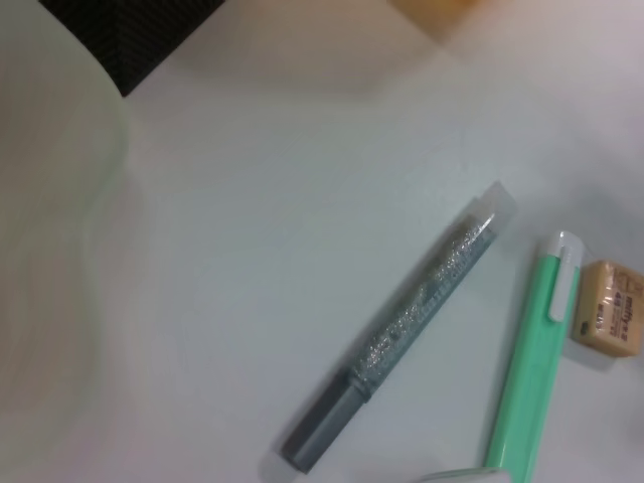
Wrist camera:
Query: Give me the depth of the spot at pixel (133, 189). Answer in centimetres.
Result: I'd say 21.8 cm.
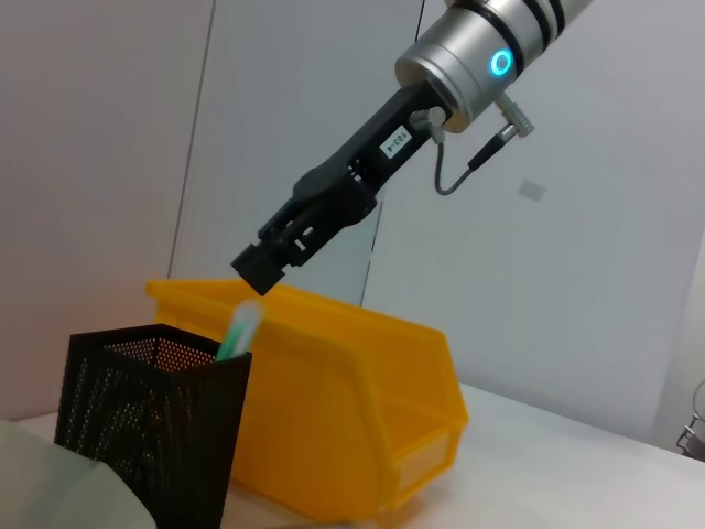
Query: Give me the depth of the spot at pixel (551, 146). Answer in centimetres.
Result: I'd say 85.9 cm.
